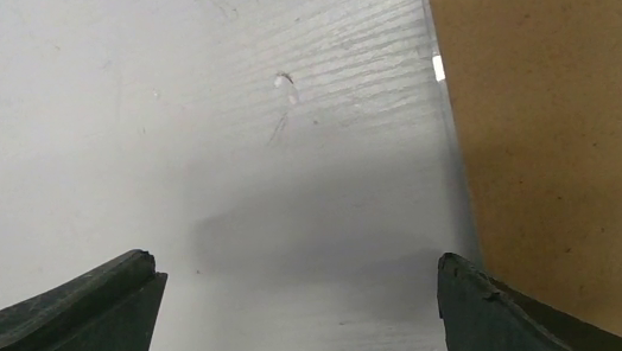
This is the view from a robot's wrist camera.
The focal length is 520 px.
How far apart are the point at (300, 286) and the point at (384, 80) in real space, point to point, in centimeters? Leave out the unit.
6.9
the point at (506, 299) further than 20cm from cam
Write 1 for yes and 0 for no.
0
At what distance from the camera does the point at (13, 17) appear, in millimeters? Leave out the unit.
175
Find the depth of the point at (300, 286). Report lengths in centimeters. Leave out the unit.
16.4
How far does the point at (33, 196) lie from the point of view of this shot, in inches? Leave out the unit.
7.5
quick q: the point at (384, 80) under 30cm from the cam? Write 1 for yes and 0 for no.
1
